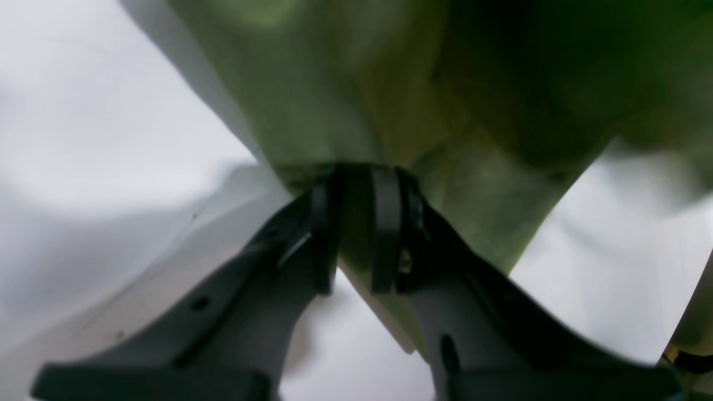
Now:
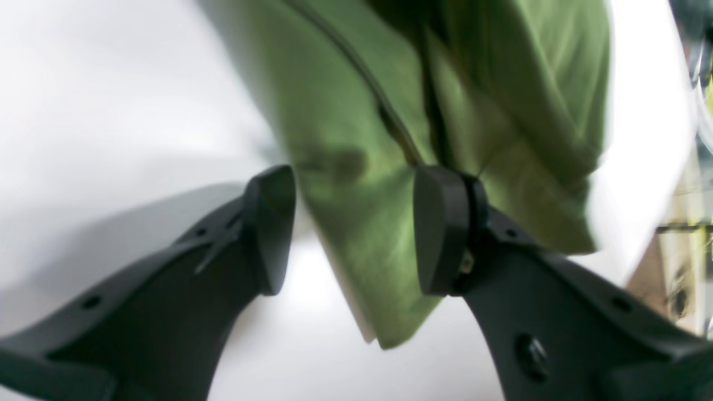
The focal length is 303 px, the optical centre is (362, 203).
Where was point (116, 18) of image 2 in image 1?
out of view
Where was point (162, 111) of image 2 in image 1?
[40, 99]
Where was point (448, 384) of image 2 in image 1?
hidden
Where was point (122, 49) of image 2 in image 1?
out of view
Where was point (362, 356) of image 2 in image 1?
[380, 365]
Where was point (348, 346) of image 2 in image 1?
[359, 356]
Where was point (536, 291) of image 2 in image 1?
on the gripper
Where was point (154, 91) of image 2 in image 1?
[19, 73]
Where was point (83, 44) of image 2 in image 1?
out of view
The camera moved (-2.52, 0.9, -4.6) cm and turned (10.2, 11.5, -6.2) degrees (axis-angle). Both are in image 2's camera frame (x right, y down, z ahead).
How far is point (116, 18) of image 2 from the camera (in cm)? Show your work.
Match in image 1: out of view, so can't triangulate
Depth by eye ≈ 10.5 cm
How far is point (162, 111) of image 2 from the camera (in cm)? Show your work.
Match in image 1: (40, 99)
Lens distortion: too large to triangulate
Depth by eye ≈ 11.2 cm
